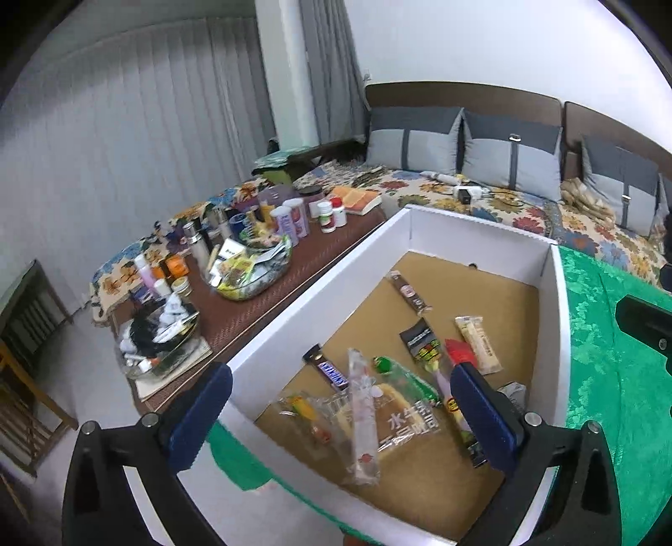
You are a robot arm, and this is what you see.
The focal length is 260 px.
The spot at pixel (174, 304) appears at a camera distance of 0.54m.
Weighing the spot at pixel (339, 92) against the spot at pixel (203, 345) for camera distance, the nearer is the spot at pixel (203, 345).
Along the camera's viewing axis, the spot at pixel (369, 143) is 1.38m out.
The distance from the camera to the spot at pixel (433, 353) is 0.30m.
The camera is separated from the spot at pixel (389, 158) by 1.33m.
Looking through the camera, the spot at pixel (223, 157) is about 2.36m away.
